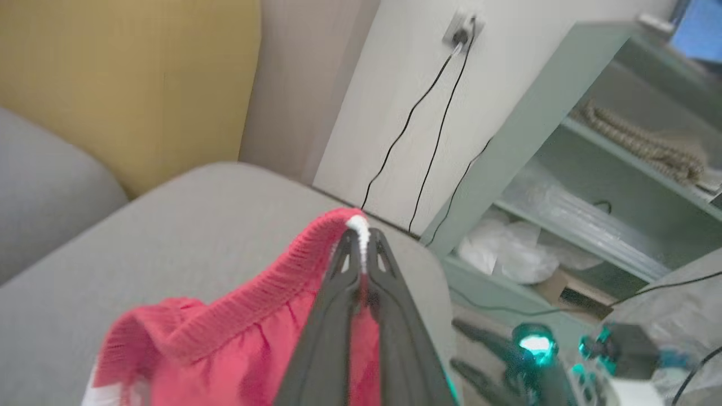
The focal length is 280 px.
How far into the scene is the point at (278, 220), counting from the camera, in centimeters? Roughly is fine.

51 centimeters.

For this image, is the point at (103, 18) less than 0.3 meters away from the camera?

No.

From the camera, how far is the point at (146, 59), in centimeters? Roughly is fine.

42 centimeters.

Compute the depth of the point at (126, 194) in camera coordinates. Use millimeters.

506 millimeters.

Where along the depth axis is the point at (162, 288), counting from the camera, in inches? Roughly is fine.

13 inches.

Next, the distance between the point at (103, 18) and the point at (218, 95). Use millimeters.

256 millimeters.

